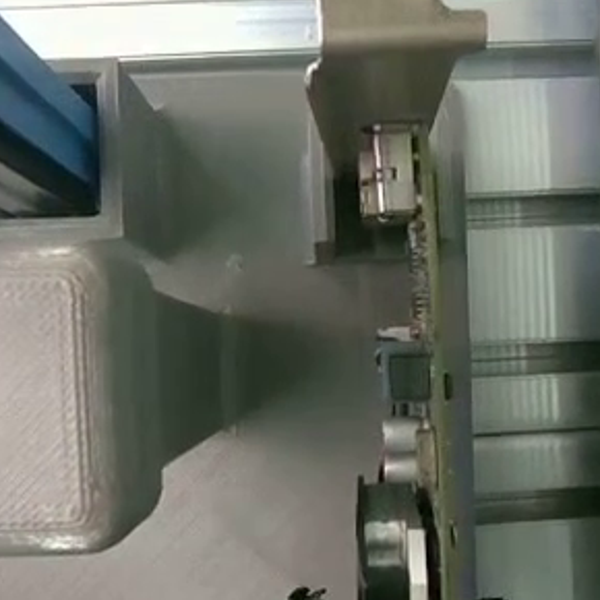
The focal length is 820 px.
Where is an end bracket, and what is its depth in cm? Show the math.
Pixel: (390, 21)
Endpoints: (318, 52), (484, 48)
Span in the image = √((484 − 318)² + (52 − 48)²) = 166 px
Real span ≈ 1.9 cm
Depth = focal length × real span / span in the image = 820 × 1.9 / 166 = 9.4 cm
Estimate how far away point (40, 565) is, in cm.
21.0
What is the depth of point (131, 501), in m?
0.075
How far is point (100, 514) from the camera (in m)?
0.072
